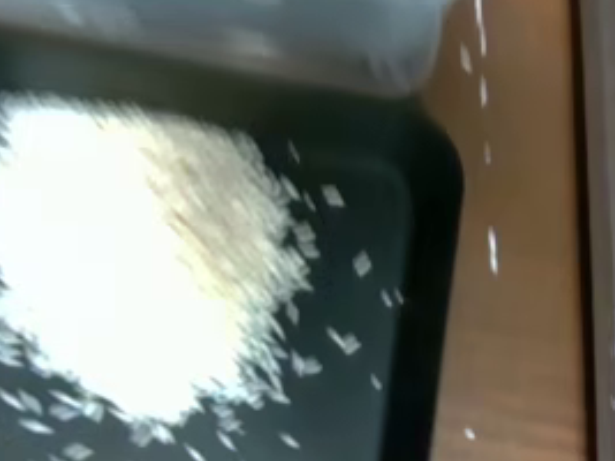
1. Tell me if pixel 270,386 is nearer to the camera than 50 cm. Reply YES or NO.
YES
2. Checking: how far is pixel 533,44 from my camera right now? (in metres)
0.298 m
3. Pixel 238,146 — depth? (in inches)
11.1 in
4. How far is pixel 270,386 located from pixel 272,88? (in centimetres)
10.5 cm
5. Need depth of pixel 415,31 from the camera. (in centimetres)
28.6 cm
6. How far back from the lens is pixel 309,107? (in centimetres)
27.0 cm
